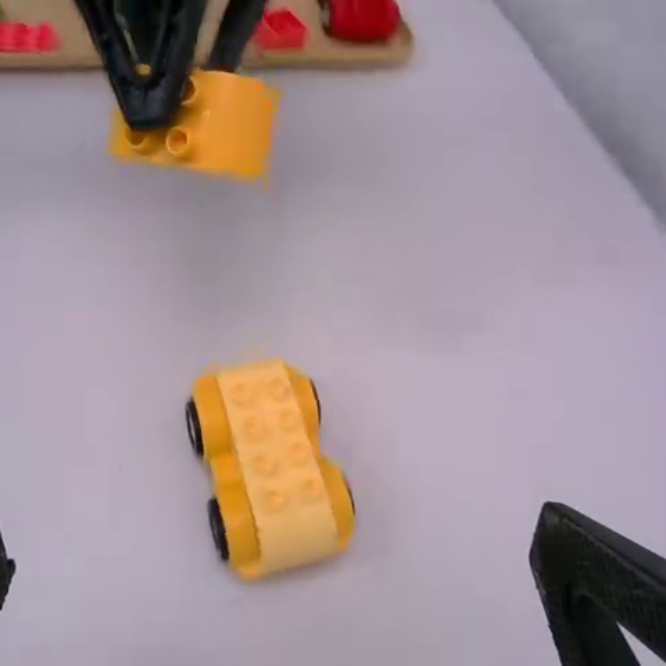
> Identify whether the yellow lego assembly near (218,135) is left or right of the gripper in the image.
Left.
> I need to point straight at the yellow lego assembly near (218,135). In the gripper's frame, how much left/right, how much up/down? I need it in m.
Left: 0.017 m, up: 0.055 m.
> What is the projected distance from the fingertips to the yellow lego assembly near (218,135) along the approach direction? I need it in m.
Around 0.122 m.
